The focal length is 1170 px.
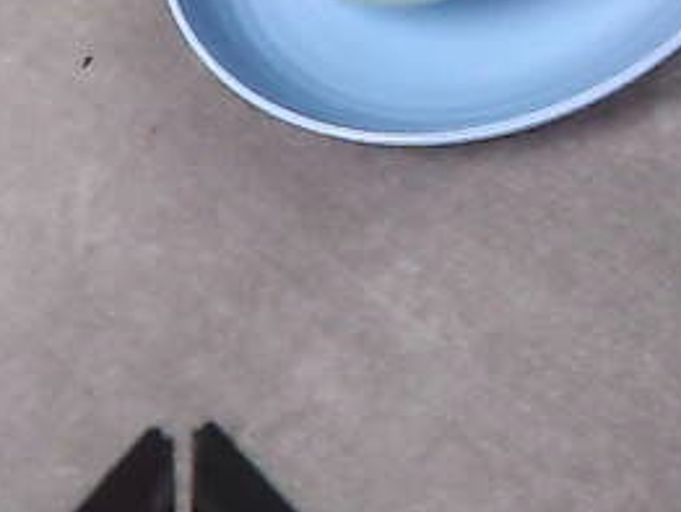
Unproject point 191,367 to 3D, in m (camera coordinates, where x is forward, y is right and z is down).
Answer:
(0.369, -0.047, 0.035)

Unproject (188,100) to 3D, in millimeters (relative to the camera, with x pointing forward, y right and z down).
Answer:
(403, -52, -54)

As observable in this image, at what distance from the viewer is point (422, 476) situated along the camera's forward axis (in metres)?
0.339

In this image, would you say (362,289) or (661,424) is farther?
(362,289)

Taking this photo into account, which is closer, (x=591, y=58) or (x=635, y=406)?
(x=635, y=406)

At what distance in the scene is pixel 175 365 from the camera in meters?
0.370

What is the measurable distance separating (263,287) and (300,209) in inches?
1.10

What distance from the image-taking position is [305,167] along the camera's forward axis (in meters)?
0.382

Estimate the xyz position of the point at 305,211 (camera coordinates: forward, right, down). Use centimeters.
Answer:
(37.6, -1.1, -1.4)

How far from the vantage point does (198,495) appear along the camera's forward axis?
10.7 centimetres

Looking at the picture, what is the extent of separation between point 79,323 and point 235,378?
6.0 centimetres

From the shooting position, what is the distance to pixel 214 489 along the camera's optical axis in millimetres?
106

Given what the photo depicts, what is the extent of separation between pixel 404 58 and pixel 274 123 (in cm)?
4.7

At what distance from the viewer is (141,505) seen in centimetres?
10.2

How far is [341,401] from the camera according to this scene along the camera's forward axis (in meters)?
0.352

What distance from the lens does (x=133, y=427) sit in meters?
0.367

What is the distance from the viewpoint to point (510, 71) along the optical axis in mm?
368

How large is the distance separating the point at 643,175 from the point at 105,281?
0.171 m

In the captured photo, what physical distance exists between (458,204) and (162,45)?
0.127 metres

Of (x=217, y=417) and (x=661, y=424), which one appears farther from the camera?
(x=217, y=417)

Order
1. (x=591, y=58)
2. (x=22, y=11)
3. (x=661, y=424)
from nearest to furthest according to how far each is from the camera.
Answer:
(x=661, y=424) → (x=591, y=58) → (x=22, y=11)

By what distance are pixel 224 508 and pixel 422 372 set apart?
0.817 ft

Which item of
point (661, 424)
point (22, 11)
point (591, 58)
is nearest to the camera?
point (661, 424)
